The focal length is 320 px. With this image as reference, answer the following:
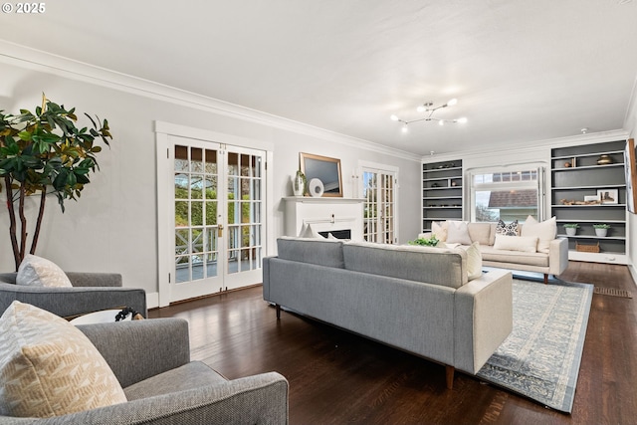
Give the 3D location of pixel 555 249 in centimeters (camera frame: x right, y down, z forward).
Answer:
(331, 51, 439)

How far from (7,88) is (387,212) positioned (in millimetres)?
6370

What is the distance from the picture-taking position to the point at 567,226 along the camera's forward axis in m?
6.34

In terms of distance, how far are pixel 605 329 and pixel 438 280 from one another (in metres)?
2.02

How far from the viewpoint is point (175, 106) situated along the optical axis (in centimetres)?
378

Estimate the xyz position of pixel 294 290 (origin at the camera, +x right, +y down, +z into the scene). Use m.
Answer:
(-0.23, 0.74, 3.02)

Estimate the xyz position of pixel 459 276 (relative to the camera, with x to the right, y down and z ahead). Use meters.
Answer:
(0.89, 0.40, 1.99)

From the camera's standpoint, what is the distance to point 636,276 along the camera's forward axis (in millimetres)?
4539

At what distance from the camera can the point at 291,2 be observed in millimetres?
2150

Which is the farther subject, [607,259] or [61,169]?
[607,259]

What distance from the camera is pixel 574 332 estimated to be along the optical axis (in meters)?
2.74

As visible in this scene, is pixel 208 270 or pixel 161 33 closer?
pixel 161 33

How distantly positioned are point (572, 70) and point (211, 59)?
3579 millimetres

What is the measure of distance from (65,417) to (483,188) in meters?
8.32

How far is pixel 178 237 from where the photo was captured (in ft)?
12.6

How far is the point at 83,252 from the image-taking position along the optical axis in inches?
122

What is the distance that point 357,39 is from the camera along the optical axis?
8.51ft

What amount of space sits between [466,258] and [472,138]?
5.04 meters

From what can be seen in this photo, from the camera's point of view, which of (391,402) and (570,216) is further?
(570,216)

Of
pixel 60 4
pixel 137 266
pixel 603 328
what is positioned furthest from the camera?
pixel 137 266

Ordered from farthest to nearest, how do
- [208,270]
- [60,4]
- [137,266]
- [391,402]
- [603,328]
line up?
1. [208,270]
2. [137,266]
3. [603,328]
4. [60,4]
5. [391,402]

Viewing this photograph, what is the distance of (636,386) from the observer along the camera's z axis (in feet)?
6.32

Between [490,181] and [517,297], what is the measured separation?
173 inches
